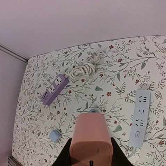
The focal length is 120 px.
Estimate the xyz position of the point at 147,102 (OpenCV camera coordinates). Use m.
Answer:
(0.188, 0.057, 0.304)

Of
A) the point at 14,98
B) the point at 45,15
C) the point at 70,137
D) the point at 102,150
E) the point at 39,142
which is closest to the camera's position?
the point at 102,150

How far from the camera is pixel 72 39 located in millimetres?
521

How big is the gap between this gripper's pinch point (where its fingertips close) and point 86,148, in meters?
0.031

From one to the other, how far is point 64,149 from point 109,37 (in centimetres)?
47.1

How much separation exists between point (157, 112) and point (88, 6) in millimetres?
396

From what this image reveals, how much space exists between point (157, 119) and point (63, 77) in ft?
1.287

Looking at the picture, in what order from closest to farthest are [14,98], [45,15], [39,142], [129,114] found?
[129,114]
[45,15]
[39,142]
[14,98]

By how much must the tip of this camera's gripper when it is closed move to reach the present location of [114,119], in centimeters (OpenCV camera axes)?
(9.6, 7.0, 27.5)

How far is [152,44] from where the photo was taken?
0.369m

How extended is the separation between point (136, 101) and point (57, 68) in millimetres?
408

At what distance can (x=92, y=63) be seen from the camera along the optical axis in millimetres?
462

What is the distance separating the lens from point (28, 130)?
574 mm

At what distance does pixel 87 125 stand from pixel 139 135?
0.283 meters

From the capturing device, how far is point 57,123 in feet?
1.580

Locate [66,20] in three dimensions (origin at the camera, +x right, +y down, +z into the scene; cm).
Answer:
(-6.4, -23.6, 40.1)

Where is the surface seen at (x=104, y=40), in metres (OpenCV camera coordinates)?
(0.093, -0.184, 0.488)

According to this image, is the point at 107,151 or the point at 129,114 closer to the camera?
the point at 107,151

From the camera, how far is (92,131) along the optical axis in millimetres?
75

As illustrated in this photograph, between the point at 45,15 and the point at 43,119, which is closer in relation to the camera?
the point at 45,15

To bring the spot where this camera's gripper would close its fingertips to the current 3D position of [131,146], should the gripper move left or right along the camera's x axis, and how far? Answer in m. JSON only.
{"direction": "right", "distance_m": 0.133}

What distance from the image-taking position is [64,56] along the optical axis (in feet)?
1.917

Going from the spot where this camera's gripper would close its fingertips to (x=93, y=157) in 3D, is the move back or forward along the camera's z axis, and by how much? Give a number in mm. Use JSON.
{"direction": "back", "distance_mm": 27}

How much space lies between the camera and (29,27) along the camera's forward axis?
1.499ft

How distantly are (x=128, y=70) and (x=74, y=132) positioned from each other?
36.3 cm

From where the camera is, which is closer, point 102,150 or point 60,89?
point 102,150

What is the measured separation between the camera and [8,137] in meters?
0.651
